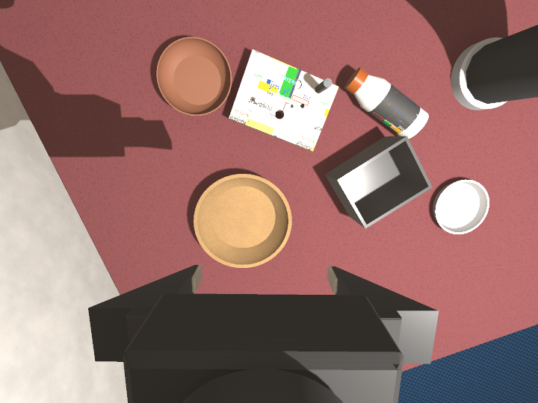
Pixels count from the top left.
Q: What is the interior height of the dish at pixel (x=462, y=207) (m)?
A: 0.010
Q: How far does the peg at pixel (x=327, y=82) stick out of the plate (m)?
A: 0.044
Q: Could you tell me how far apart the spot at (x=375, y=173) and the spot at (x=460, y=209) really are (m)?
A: 0.149
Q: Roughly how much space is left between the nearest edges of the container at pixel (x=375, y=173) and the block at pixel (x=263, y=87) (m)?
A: 0.041
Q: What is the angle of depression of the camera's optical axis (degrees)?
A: 77
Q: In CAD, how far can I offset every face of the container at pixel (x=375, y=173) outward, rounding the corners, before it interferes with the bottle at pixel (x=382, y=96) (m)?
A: 0.007
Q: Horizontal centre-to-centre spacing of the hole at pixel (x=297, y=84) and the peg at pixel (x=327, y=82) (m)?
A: 0.028
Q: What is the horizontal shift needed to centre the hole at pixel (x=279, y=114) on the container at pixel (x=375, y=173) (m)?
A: 0.157
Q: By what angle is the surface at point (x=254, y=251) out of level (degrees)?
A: 54
